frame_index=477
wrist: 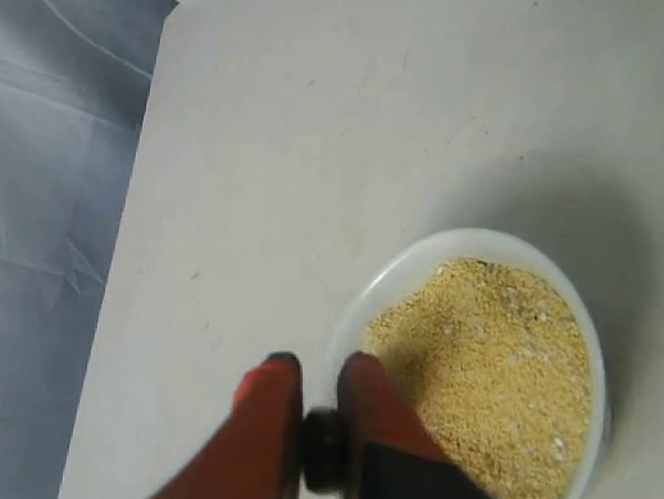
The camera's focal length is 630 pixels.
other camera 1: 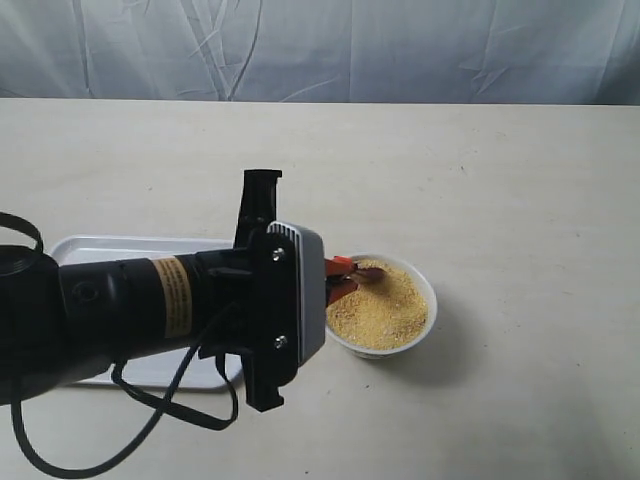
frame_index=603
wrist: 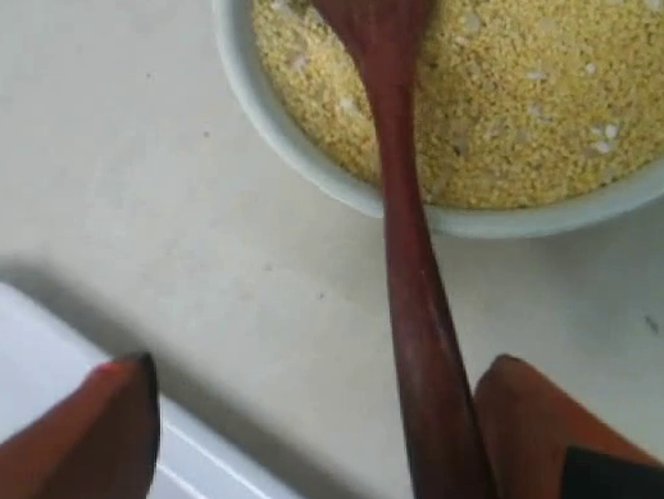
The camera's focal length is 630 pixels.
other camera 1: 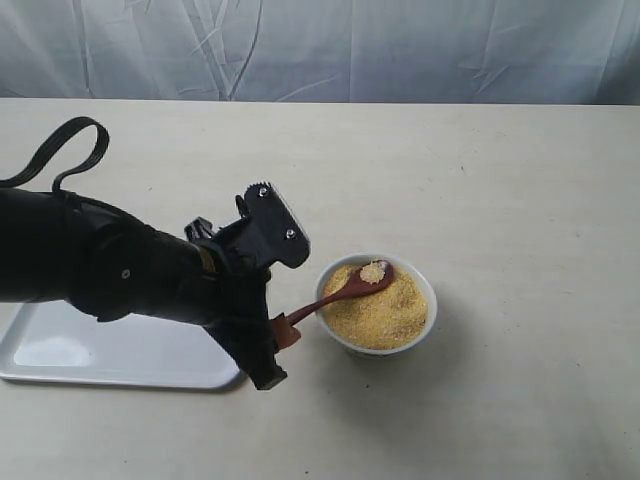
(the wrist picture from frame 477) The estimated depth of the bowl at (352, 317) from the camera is 28 centimeters.
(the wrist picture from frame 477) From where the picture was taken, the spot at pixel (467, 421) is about 23 centimeters away.
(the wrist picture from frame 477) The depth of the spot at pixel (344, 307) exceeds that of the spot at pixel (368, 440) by 28 centimeters.
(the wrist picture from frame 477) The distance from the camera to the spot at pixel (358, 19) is 46 centimeters.
